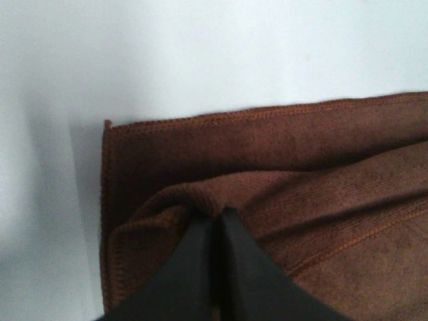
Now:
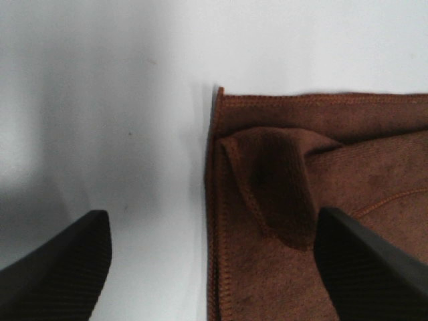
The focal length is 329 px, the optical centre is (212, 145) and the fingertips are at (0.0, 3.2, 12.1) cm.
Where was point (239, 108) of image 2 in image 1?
[126, 139]
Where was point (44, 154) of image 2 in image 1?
out of view
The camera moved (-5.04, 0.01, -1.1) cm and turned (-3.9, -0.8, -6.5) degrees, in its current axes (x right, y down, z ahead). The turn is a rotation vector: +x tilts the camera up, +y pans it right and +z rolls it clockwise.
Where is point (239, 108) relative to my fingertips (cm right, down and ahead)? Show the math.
Match in image 1: (126, 139)
Lens distortion: small
Without the rotation = (126, 139) rotated by (3.9, 0.8, 6.5) degrees = (133, 107)
Disparity in x = 133 − 239 = -106 px
Pixels from centre = 133 − 212 = -79 px
Depth = (focal length × move right − pixels from centre × move ahead) / disparity = (329 × (-5.04) − (-79) × (-1.1)) / (-106) = (-1658.16 − 86.9) / (-106) = -1745.06 / (-106) = 16.5 cm
Right of the camera = (x − centre x) × depth / focal length = (239 − 212) × 16.5 / 329 = 1.4 cm
Down from the camera = (y − centre y) × depth / focal length = (108 − 145) × 16.5 / 329 = -1.9 cm
Offset = (right, down, depth) − fingertips = (1.4, -1.9, 16.5) − (0.0, 3.2, 12.1) = (1.4, -5.1, 4.4) cm
Is that point where the fingertips would close? no
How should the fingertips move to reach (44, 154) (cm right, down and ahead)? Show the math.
Match in image 1: out of view, so can't triangulate
Depth by eye ≈ 12.6 cm
Right of the camera = (x − centre x) × depth / focal length = (44 − 212) × 12.6 / 329 = -6.4 cm
Down from the camera = (y − centre y) × depth / focal length = (154 − 145) × 12.6 / 329 = 0.3 cm
Offset = (right, down, depth) − fingertips = (-6.4, 0.3, 12.6) − (0.0, 3.2, 12.1) = (-6.4, -2.9, 0.5) cm
Is that point where the fingertips would close? no
